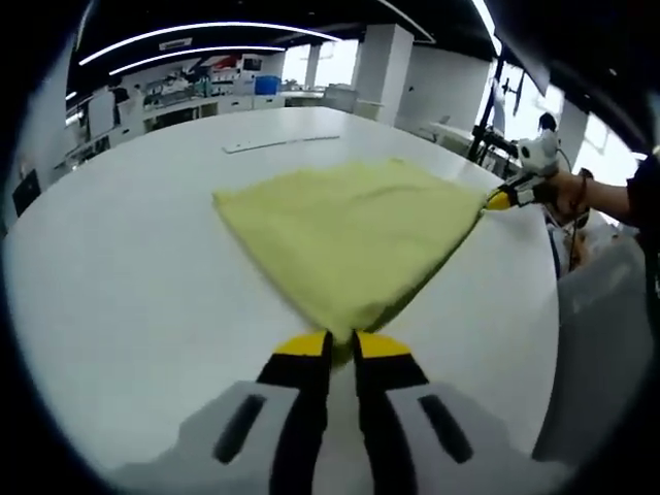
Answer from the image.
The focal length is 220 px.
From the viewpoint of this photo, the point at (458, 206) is 0.302 m away.
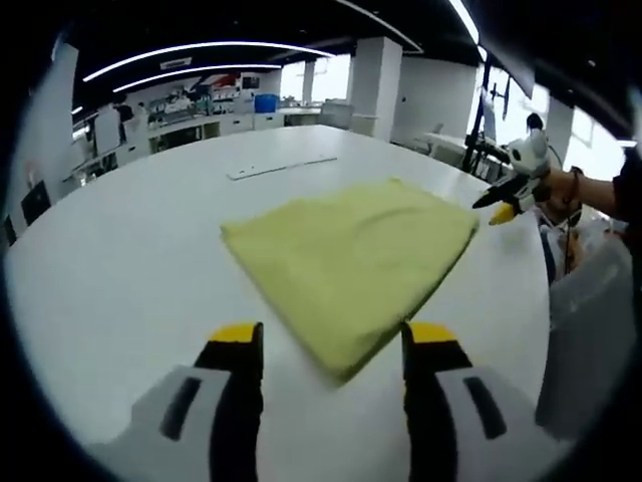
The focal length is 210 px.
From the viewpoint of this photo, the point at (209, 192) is 0.339 m away.
